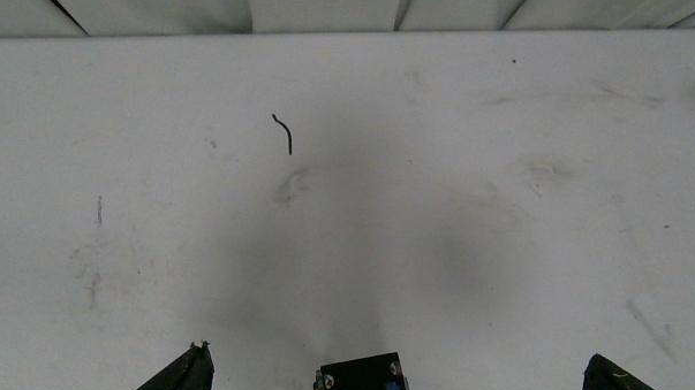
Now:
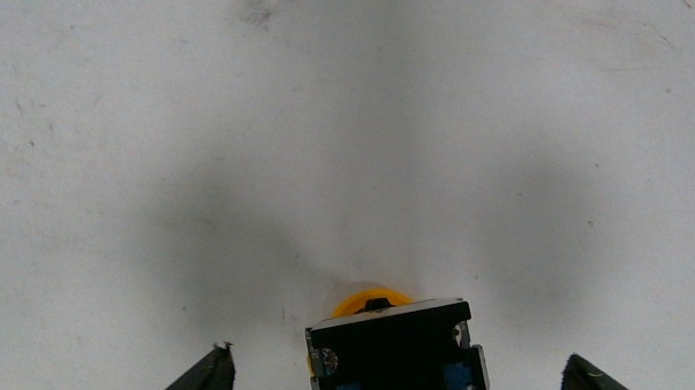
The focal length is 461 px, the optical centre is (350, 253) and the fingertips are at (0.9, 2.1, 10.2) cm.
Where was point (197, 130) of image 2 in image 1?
[243, 266]
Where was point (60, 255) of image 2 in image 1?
[150, 343]
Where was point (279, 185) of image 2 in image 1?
[293, 300]
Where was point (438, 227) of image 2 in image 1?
[393, 326]
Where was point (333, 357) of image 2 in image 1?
[331, 379]
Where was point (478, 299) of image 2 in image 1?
[420, 374]
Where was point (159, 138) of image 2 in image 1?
[219, 270]
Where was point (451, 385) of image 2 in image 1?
out of view
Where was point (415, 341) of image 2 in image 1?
[371, 371]
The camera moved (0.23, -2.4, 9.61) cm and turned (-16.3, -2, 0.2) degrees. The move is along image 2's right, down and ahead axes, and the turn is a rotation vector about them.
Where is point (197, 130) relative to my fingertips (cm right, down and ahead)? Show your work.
In image 1: (243, 266)
Lens distortion: small
Corrected for the turn = (243, 266) rotated by (16.3, 2, -0.2) degrees = (257, 133)
Shift in x = 257 − 197 = 60 px
Pixels from centre = 257 − 350 = -93 px
Depth = (focal length × move right − pixels from centre × move ahead) / shift = (461 × 0.23 − (-93) × 9.61) / 60 = (106.03 − (-893.73)) / 60 = 999.76 / 60 = 16.7 cm
Right of the camera = (x − centre x) × depth / focal length = (197 − 350) × 16.7 / 461 = -5.5 cm
Down from the camera = (y − centre y) × depth / focal length = (130 − 253) × 16.7 / 461 = -4.5 cm
Offset = (right, down, depth) − fingertips = (-5.5, -4.5, 16.7) − (0.9, 2.1, 10.2) = (-6.4, -6.6, 6.5) cm
Is that point where the fingertips would close? no
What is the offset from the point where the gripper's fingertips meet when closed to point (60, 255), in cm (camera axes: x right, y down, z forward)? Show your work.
In image 1: (150, 343)
Lens distortion: small
Corrected for the turn = (150, 343) rotated by (16.3, 2, -0.2) degrees = (172, 211)
Shift in x = 172 − 60 = 112 px
Pixels from centre = 172 − 350 = -178 px
Depth = (focal length × move right − pixels from centre × move ahead) / shift = (461 × 0.23 − (-178) × 9.61) / 112 = (106.03 − (-1710.58)) / 112 = 1816.61 / 112 = 16.2 cm
Right of the camera = (x − centre x) × depth / focal length = (60 − 350) × 16.2 / 461 = -10.2 cm
Down from the camera = (y − centre y) × depth / focal length = (255 − 253) × 16.2 / 461 = 0.1 cm
Offset = (right, down, depth) − fingertips = (-10.2, 0.1, 16.2) − (0.9, 2.1, 10.2) = (-11.1, -2.0, 6.0) cm
Is that point where the fingertips would close? no
